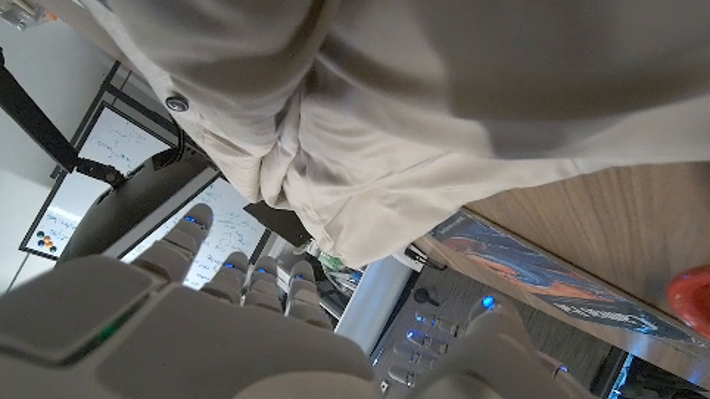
Guess how far the coat seen at x=482, y=89 is from the lens.
[a] 0.161 m
[b] 0.045 m
[c] 0.085 m
[d] 0.305 m
c
In three-dimensional space, how far apart are the spot at x=270, y=234 and the coat seen at x=482, y=89?
[a] 2.359 m
[b] 0.759 m
[c] 4.158 m
[d] 1.338 m
a
Depth estimate for the spot at x=282, y=75, please.
[a] 0.169 m
[b] 0.095 m
[c] 0.301 m
b
In terms of distance from the camera, does the spot at x=270, y=234 exceed the spot at x=55, y=66?
[a] No
[b] Yes
b
